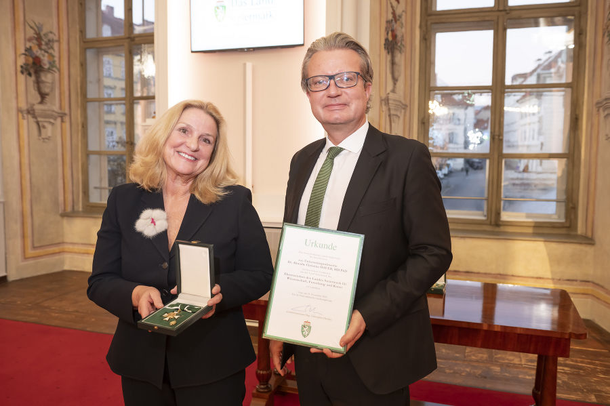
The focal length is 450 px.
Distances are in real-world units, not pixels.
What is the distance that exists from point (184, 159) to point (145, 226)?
0.82ft

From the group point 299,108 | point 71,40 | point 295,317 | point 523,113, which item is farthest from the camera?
point 71,40

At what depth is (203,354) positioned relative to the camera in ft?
4.57

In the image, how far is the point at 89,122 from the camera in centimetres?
650

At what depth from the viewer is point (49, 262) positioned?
6105 mm

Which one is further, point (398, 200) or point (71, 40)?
point (71, 40)

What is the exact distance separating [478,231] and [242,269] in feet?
13.7

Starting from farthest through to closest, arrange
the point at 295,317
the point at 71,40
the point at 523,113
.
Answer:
the point at 71,40
the point at 523,113
the point at 295,317

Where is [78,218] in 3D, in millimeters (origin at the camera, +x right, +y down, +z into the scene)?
(-3188, 219, 6262)

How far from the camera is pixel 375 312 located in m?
1.17

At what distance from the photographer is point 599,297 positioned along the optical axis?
14.2 ft

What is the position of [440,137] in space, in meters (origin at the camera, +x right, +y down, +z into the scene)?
(1.64, -0.79, 5.39)

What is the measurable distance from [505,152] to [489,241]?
109 cm

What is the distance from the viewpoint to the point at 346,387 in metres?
1.28

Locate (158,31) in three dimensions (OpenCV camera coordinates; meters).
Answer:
(-1.41, -1.64, 4.27)

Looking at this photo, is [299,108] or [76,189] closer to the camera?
[299,108]

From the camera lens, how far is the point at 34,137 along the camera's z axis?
5.84m

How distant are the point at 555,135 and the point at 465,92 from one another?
109 centimetres

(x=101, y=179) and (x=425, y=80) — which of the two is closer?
(x=425, y=80)

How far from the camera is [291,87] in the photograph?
4090 millimetres

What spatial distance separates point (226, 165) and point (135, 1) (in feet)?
18.8

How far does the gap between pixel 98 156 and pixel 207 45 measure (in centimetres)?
329

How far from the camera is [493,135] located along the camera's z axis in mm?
5121
